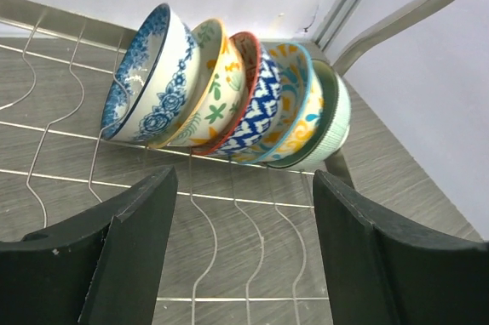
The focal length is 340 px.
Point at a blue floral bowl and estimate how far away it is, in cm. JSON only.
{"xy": [158, 69], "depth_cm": 22.1}
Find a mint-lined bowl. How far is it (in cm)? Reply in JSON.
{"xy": [329, 138], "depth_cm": 28.1}
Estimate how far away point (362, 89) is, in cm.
65.1
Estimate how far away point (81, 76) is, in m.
0.362
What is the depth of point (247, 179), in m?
0.361
